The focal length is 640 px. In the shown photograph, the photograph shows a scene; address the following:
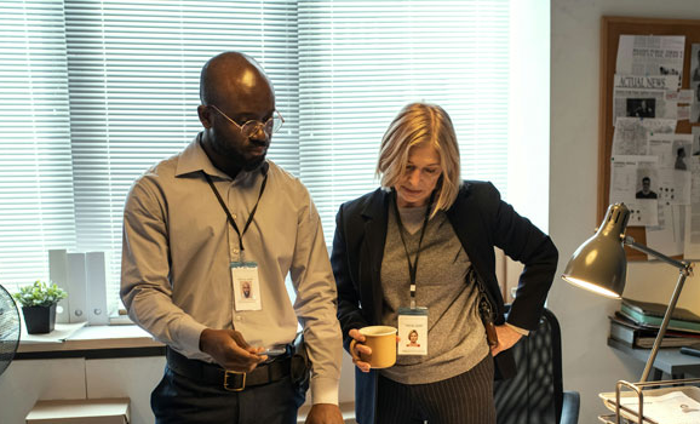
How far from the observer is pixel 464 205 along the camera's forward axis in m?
1.91

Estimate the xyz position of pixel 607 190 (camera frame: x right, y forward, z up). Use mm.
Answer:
(1213, 3046, 99)

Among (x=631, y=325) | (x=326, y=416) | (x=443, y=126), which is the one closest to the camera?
(x=326, y=416)

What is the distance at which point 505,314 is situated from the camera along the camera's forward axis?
2.28m

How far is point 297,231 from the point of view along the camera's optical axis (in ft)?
5.83

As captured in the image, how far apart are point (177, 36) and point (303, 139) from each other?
2.57 feet

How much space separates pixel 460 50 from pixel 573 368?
170 cm

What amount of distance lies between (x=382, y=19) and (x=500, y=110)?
789mm

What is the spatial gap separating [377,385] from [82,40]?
7.33 feet

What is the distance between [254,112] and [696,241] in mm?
2479

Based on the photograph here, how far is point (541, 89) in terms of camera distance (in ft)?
10.1

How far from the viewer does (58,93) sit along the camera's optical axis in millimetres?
3064

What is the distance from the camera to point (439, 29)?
3.35m

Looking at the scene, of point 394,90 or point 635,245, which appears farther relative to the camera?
point 394,90

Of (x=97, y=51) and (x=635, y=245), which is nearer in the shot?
(x=635, y=245)

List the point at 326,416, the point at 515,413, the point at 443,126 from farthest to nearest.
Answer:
the point at 515,413 → the point at 443,126 → the point at 326,416

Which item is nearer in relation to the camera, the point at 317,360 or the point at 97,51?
the point at 317,360

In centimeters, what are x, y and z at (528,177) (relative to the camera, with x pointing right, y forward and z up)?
(89, 323, 17)

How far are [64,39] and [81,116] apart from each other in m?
0.37

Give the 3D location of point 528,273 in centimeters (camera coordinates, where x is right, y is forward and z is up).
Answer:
(58, 208, -20)

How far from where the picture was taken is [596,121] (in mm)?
3019

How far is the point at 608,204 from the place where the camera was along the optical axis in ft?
10.1

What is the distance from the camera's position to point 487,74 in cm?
341
